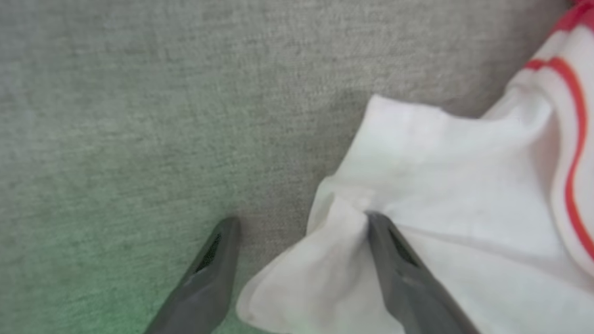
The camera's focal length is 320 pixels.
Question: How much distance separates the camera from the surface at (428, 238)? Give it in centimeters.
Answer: ~9.5 cm

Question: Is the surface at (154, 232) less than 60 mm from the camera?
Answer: no

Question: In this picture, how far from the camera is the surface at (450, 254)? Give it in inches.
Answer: ~3.8 in

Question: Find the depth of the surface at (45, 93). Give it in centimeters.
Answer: ~7.7 cm

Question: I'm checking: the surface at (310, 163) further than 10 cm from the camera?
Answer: no

